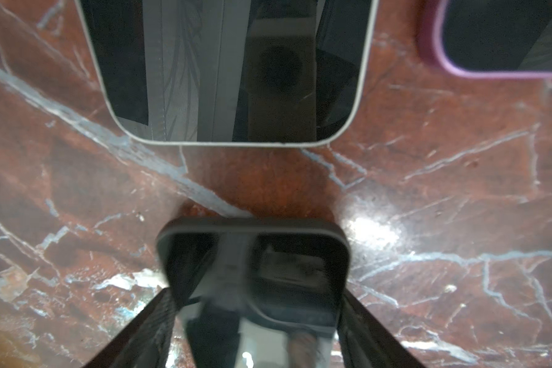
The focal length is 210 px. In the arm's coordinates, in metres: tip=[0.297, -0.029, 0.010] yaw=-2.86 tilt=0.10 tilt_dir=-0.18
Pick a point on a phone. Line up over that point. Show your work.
Phone: pixel (483, 38)
Where the gripper would land: (254, 302)
Gap right in the image ≈ 0.055 m
Gap up in the image ≈ 0.093 m
Image right, in the arm's axes = (cos(yaw), sin(yaw)) = (cos(-2.86), sin(-2.86)) = (-0.961, -0.278)
Image up, in the arm's axes = (-sin(yaw), cos(yaw)) = (0.278, -0.961)
Move = gap right · image right + gap up · image up = 0.055 · (-0.961, -0.278) + 0.093 · (0.278, -0.961) = (-0.027, -0.105) m
New position = tip + move = (0.297, -0.029) + (-0.027, -0.105) = (0.270, -0.134) m
Distance to move = √((-0.027)² + (-0.105)²) = 0.108 m
Lined up already (within 0.02 m)? 0.108 ≥ 0.02, so no
